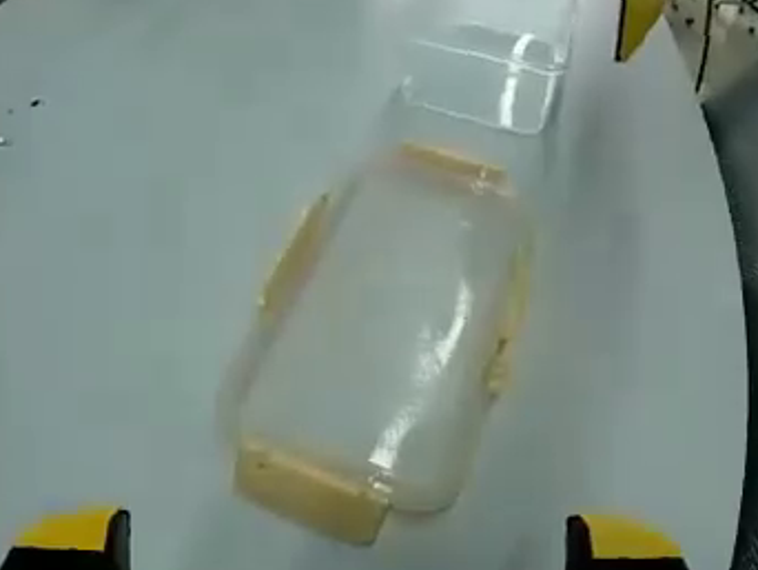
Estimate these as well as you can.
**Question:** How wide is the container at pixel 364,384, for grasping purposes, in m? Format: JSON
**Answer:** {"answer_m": 0.118}

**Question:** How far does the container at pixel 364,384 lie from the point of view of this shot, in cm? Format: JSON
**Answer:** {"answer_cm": 19.8}

